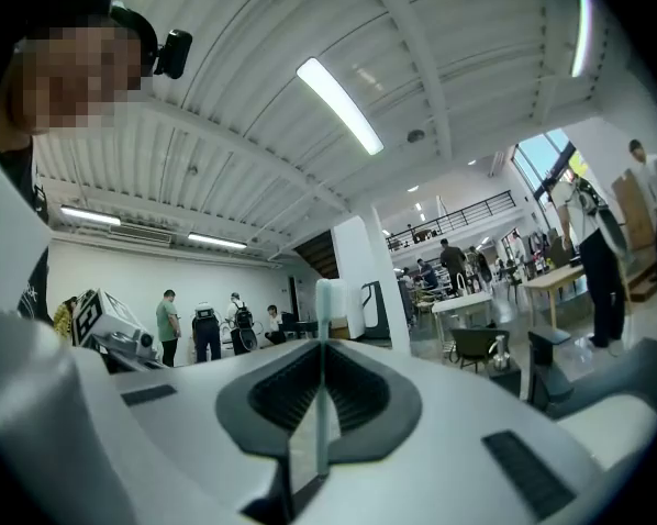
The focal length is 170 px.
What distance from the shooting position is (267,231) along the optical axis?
335.5cm

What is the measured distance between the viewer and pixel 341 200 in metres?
2.714

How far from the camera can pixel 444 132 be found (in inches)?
55.90

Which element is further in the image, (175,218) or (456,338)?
(175,218)

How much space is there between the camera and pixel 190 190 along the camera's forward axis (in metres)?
1.790

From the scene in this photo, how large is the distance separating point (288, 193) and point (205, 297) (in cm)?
294.4

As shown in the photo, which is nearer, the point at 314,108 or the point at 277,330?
the point at 314,108

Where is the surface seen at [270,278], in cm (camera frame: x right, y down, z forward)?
(-159.2, 44.6, 442.0)

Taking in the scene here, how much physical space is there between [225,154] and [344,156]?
1.432 metres

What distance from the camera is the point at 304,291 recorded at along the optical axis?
501.2cm

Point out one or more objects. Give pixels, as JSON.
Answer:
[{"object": "pale toothbrush", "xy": [323, 410]}]

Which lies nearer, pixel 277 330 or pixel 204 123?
pixel 204 123

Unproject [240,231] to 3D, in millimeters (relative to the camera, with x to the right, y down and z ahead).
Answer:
(-1673, -591, 2875)

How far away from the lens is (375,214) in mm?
2603

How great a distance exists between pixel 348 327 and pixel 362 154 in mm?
2723

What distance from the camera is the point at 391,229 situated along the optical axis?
24.058ft

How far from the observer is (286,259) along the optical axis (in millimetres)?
4636

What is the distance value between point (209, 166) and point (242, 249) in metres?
2.528
